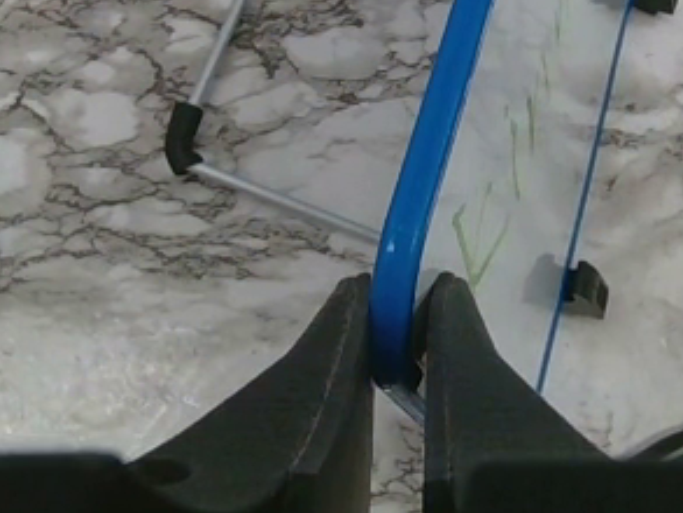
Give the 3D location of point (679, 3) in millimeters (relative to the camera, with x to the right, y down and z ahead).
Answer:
(150, -113, 387)

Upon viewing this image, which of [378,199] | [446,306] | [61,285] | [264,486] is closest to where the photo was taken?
[264,486]

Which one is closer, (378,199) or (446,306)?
(446,306)

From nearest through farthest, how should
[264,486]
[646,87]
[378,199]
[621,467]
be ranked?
1. [621,467]
2. [264,486]
3. [378,199]
4. [646,87]

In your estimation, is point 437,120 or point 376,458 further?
point 376,458

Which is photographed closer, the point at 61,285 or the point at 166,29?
the point at 61,285

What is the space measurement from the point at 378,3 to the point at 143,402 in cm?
17.7

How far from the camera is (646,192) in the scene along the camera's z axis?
14.38 inches

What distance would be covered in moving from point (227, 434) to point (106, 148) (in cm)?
26.7

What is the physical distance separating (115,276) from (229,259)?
0.04m

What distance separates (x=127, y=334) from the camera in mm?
327

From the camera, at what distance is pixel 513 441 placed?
0.08 m

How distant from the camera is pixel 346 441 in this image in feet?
0.31

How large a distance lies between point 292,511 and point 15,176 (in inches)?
11.49

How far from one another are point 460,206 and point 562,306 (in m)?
0.20

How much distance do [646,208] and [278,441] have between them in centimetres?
30.9

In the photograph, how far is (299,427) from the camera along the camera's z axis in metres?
0.09

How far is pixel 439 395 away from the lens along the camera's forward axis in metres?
0.10

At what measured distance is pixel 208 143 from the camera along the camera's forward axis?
13.56 inches

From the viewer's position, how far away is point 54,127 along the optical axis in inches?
13.31

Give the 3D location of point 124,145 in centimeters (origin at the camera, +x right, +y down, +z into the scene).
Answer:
(-7.8, -4.1, 34.0)

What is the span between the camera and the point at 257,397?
98 mm

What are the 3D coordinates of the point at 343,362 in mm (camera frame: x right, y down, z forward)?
(0, 12, 108)
